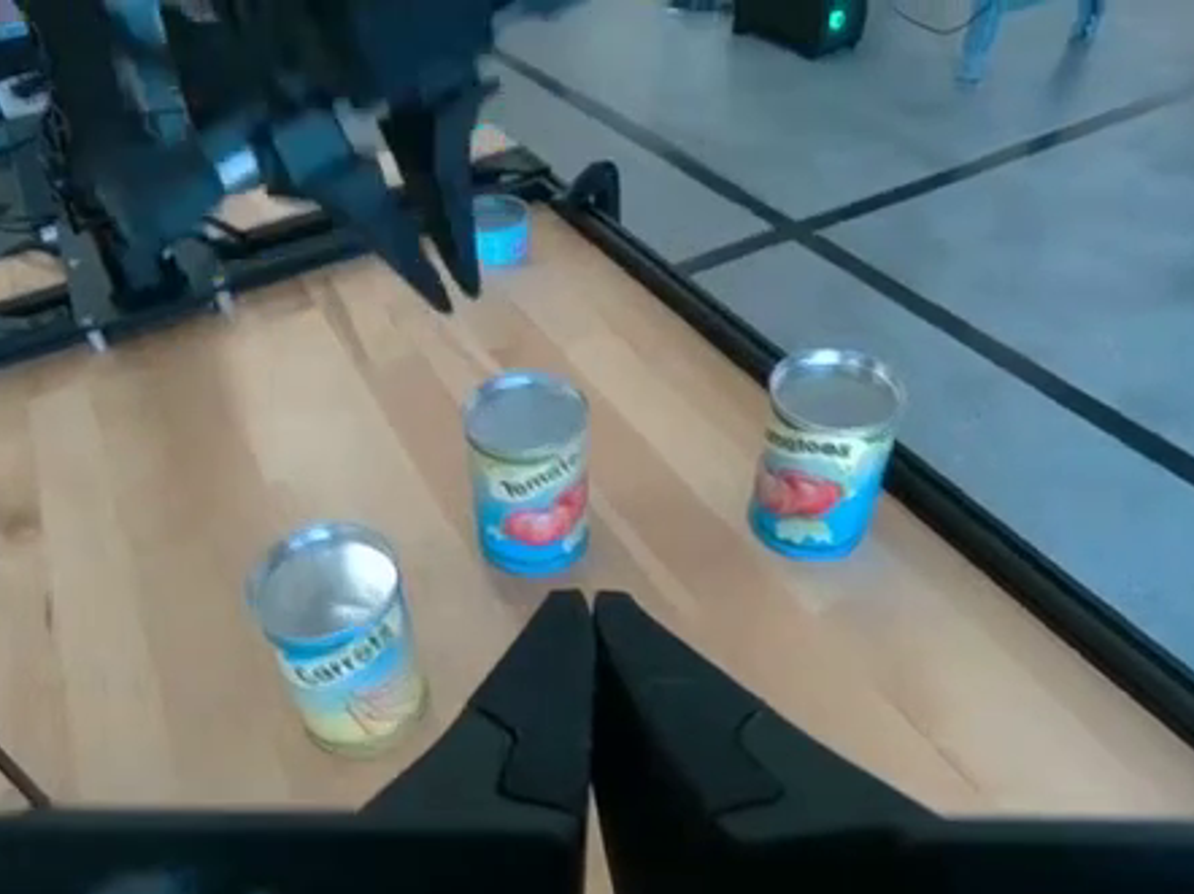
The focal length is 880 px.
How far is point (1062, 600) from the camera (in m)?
0.453
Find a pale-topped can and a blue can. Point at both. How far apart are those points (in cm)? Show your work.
Pale-topped can: at (328, 579), depth: about 39.0 cm
Blue can: at (525, 409), depth: about 46.3 cm
Difference in the image plane: about 12.1 cm
Depth difference = 46.3 - 39.0 = 7.3 cm
Total distance = sqrt(difference in the image plane^2 + depth difference^2) = sqrt(12.1^2 + 7.3^2) = 14.1 cm
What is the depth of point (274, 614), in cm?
37.7
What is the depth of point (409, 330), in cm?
69.5
